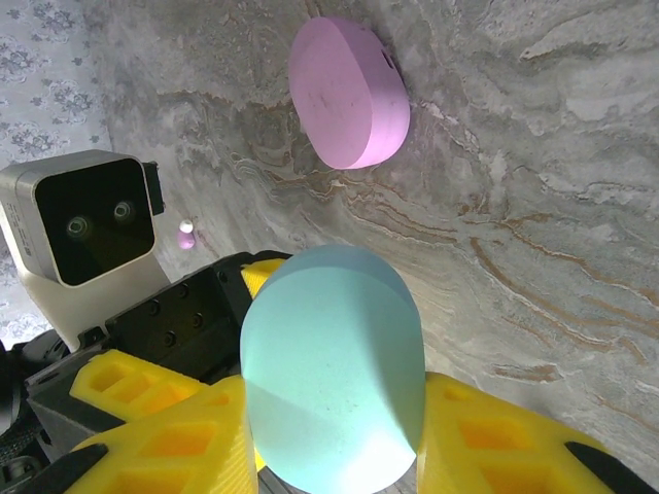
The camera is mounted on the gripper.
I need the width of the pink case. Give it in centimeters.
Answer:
4.2 centimetres
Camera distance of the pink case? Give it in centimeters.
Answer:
14.1 centimetres
